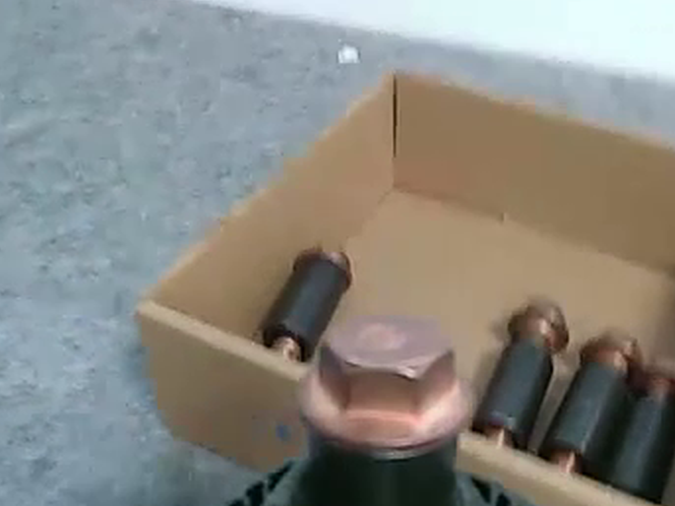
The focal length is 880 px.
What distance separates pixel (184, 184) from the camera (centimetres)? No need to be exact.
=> 38cm.
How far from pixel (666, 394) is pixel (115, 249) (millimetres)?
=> 209mm.
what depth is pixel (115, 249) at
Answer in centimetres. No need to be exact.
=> 35cm.
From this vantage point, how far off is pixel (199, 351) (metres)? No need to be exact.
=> 0.24m.
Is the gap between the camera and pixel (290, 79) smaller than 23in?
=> Yes.
